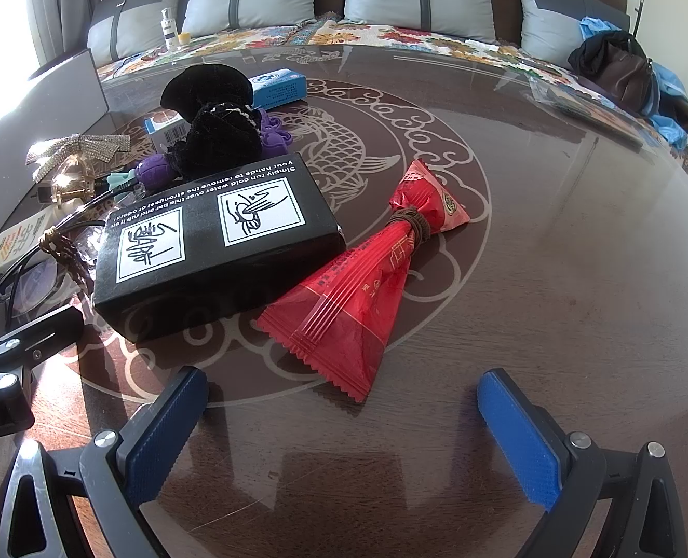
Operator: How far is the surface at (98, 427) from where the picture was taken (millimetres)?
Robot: 95 mm
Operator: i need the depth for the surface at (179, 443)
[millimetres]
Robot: 83 mm
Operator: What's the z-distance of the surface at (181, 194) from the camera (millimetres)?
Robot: 127 mm
